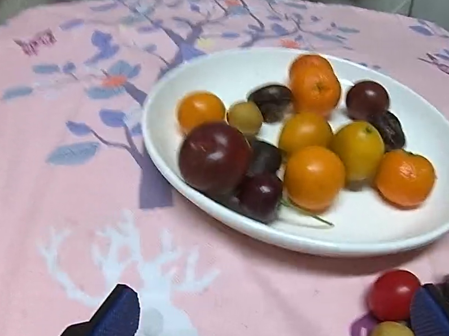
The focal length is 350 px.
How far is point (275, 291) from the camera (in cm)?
18.1
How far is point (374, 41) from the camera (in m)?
0.516
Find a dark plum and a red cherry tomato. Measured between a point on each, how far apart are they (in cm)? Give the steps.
Dark plum: at (214, 155), depth ~ 16.8 cm
Red cherry tomato: at (390, 295), depth ~ 16.5 cm
Offset in the image plane ~ 11.3 cm
Depth offset = 16.8 - 16.5 = 0.3 cm
Straight-line distance = sqrt(offset in the image plane**2 + depth offset**2) = sqrt(11.3**2 + 0.3**2) = 11.3 cm
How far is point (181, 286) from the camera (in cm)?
17.5
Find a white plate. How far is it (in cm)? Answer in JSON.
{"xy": [371, 226], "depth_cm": 21.7}
